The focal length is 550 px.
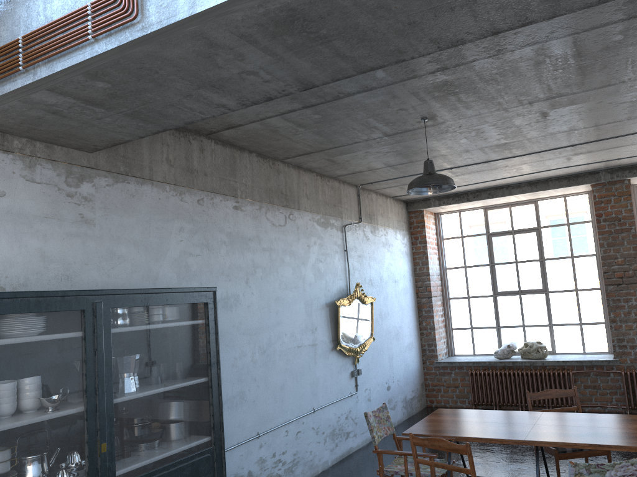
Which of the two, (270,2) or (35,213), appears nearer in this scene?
(270,2)

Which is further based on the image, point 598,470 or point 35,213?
point 35,213

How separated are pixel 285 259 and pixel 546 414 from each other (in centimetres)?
328

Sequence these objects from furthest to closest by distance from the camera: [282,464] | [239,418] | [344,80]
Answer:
[282,464] > [239,418] > [344,80]

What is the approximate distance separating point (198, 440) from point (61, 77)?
9.20 ft

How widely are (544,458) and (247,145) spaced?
4305 mm

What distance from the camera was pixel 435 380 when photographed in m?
10.3

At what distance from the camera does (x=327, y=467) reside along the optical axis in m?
6.99

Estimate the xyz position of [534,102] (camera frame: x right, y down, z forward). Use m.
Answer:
(2.13, -1.34, 5.43)

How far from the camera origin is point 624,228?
890cm

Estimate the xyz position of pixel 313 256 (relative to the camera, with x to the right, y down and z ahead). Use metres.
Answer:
(-0.07, 0.23, 7.31)

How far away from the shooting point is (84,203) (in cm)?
432

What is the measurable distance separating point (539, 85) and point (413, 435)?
128 inches

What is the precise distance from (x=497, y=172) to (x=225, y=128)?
4838mm

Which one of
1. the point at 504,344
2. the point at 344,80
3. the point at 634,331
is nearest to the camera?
the point at 344,80

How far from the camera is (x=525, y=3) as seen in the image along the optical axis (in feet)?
8.45

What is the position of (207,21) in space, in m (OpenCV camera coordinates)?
(-0.51, -1.00, 2.53)

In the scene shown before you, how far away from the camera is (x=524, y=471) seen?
20.7 ft

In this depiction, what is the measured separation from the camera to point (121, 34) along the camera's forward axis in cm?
269

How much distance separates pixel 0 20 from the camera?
10.6 feet

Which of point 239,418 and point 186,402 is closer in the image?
point 186,402

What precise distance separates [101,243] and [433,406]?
7.67 metres

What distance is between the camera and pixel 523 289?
33.9 ft
